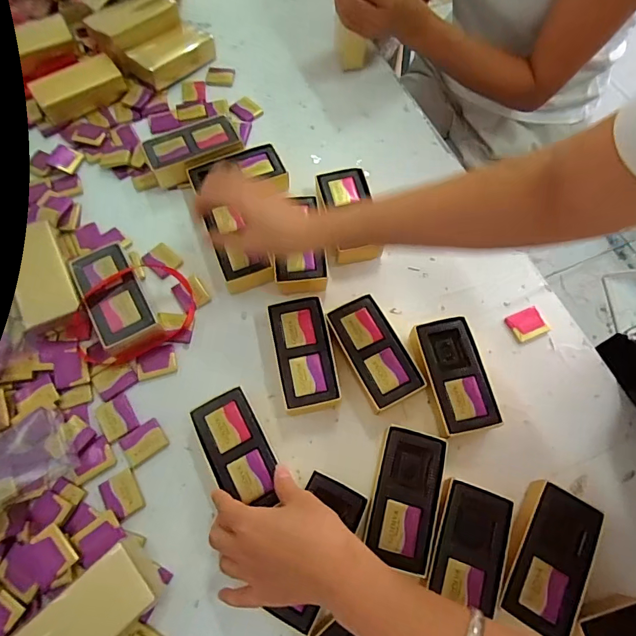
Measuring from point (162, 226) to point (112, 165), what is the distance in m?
0.110

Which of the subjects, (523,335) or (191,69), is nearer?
(523,335)

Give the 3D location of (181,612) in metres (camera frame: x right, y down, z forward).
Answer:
(-0.117, 0.253, 0.354)

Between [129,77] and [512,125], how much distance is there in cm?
62.3

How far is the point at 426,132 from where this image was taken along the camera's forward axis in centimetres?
57.7

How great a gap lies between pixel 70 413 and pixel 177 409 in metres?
0.104

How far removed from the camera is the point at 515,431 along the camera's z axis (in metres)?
0.418

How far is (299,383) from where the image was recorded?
405 millimetres

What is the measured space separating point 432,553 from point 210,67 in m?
0.683

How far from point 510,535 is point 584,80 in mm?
703

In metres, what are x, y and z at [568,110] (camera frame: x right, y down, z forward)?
(0.427, -0.353, 0.700)

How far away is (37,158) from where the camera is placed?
53.3cm

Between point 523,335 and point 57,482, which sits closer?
point 57,482

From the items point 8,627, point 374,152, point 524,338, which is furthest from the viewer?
point 374,152

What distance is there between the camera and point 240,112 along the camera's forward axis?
583mm

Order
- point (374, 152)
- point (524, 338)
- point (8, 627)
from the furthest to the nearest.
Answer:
point (374, 152)
point (524, 338)
point (8, 627)

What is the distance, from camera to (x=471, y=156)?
729 millimetres

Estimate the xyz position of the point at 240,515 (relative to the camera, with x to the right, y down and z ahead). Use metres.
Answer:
(-0.059, 0.151, 0.313)

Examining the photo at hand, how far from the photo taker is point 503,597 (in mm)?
335

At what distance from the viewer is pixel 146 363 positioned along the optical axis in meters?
0.436

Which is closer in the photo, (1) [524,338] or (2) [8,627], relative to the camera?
(2) [8,627]

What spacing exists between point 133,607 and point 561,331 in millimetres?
488

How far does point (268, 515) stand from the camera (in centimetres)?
30.5
